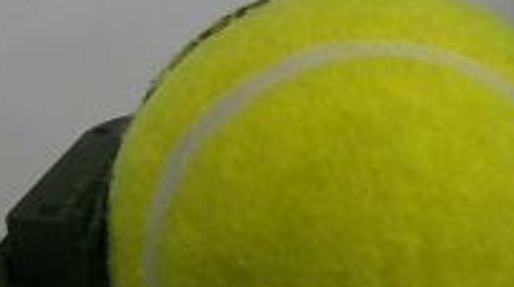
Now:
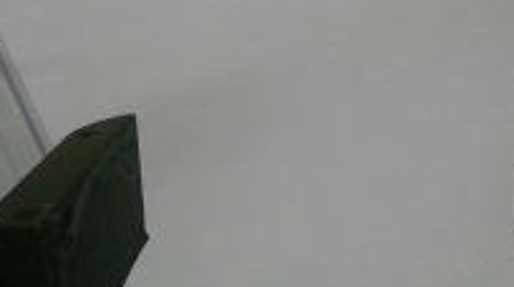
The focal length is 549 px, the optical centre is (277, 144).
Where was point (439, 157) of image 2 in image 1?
hidden
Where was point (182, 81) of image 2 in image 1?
out of view
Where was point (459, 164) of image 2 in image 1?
hidden
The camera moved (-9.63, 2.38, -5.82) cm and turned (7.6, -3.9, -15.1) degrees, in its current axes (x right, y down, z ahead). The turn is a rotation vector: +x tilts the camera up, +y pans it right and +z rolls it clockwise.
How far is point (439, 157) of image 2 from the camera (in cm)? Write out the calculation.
Match in image 1: hidden, so can't triangulate
Depth ~ 28.5 cm
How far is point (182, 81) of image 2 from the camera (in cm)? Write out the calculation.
Match in image 1: out of view, so can't triangulate
Depth ~ 25.9 cm
